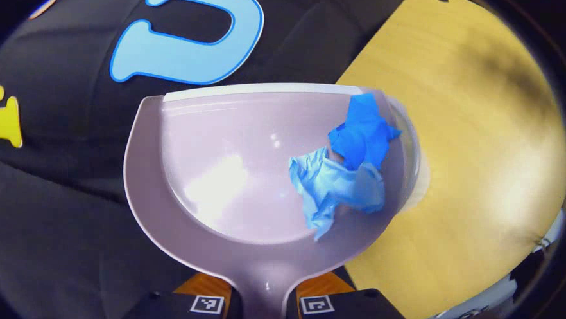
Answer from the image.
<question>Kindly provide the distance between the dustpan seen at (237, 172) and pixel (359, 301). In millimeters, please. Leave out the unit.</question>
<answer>118</answer>
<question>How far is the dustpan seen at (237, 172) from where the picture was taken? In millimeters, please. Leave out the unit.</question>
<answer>141</answer>
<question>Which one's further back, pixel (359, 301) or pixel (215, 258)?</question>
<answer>pixel (215, 258)</answer>
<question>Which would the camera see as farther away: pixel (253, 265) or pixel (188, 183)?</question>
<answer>pixel (188, 183)</answer>
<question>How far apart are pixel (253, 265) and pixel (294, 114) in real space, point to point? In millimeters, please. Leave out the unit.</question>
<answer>117</answer>
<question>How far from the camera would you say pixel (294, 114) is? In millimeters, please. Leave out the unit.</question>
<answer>142</answer>
